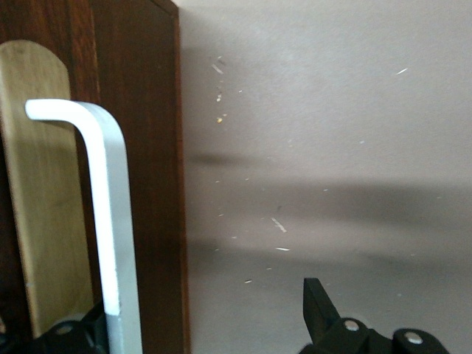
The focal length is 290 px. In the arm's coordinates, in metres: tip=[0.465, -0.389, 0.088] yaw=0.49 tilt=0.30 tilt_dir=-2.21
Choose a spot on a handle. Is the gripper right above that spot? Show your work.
Handle: at (113, 203)
Where the gripper would land: (255, 227)
Error right in the picture: about -0.029 m
Error up in the picture: about 0.062 m
Picture right, in the arm's axes = (cos(yaw), sin(yaw)) = (cos(0.49), sin(0.49)) = (0.882, 0.471)
Picture up, in the arm's axes = (-sin(yaw), cos(yaw)) = (-0.471, 0.882)
Move = error right * picture right + error up * picture up = -0.029 * (0.882, 0.471) + 0.062 * (-0.471, 0.882) = (-0.055, 0.041) m
New position = tip + move = (0.465, -0.389) + (-0.055, 0.041) = (0.410, -0.348) m
Length of the move = sqrt((-0.055)^2 + 0.041^2) = 0.069 m
Lined up (within 0.02 m)? 0.069 >= 0.02, so no
